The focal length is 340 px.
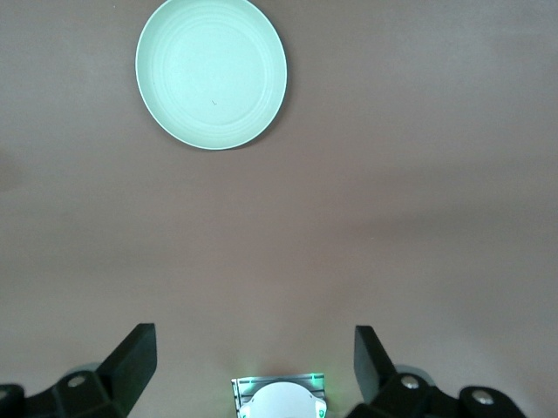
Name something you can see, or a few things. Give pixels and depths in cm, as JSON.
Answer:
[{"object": "mint plate", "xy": [211, 71], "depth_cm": 52.4}]

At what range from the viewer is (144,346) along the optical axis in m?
0.137

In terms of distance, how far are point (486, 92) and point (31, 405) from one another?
64.9 centimetres

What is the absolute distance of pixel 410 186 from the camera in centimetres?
58.7

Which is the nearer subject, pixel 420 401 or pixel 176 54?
pixel 420 401

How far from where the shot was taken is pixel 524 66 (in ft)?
1.737

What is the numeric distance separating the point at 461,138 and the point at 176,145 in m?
0.478

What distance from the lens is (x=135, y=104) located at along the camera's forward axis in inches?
21.29

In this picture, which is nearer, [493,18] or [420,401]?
[420,401]

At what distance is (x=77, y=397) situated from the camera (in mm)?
98

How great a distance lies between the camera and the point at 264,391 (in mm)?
694

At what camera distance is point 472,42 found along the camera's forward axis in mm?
518

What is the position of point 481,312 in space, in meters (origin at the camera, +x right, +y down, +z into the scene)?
(0.400, 0.204, 0.667)

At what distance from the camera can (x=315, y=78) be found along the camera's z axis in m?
0.532

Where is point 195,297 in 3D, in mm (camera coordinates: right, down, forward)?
(-165, 168, 650)

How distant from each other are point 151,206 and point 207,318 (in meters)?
0.245

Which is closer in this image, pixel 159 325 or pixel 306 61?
pixel 306 61

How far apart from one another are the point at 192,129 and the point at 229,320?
372 millimetres
